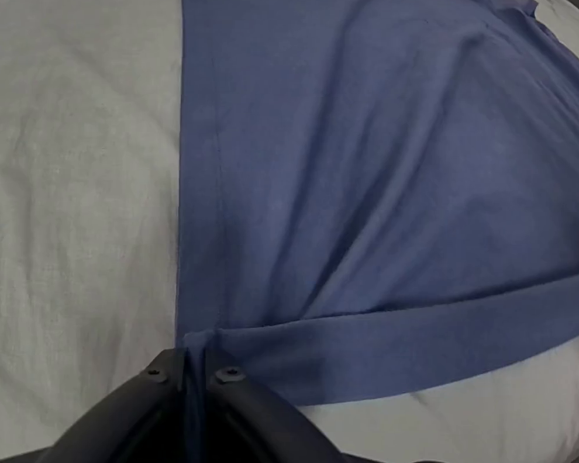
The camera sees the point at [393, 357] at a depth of 127 mm.
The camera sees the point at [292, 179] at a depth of 160 mm.
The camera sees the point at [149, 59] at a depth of 199 mm.
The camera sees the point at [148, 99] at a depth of 178 mm.
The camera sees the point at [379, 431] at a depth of 117 mm.
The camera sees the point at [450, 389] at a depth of 128 mm.
